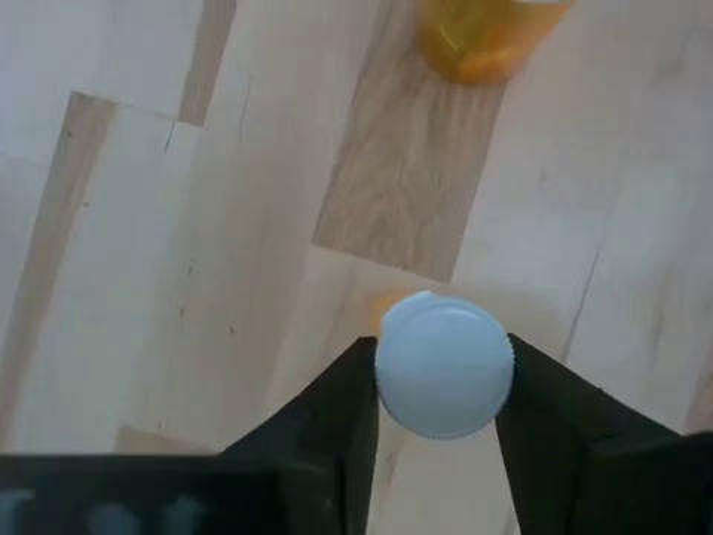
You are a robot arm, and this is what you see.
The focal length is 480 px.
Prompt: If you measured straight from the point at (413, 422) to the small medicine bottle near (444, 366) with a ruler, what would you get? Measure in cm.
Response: roughly 1.2 centimetres

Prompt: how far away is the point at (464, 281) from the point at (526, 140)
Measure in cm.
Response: roughly 5.0 centimetres

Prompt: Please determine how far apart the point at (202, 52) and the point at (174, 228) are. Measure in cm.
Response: roughly 5.7 centimetres

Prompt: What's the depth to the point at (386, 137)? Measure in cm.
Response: roughly 15.5 centimetres

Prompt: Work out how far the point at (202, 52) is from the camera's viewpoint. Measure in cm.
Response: roughly 15.6 centimetres

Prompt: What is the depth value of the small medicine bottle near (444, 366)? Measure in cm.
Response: roughly 8.8 centimetres

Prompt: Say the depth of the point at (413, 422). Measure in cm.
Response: roughly 8.9 centimetres

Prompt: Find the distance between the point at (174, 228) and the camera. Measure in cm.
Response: roughly 15.8 centimetres

